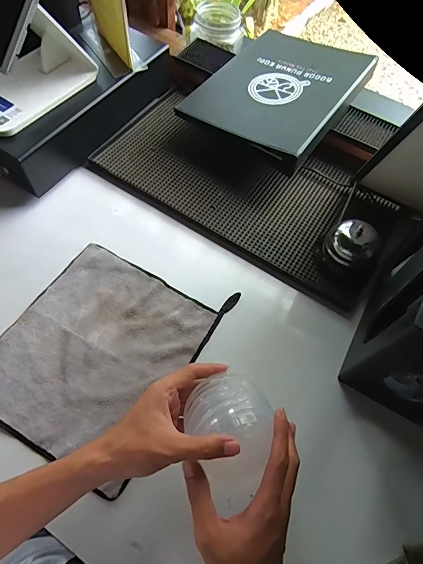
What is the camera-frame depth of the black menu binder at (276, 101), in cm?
63.4
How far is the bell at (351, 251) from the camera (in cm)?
53.7
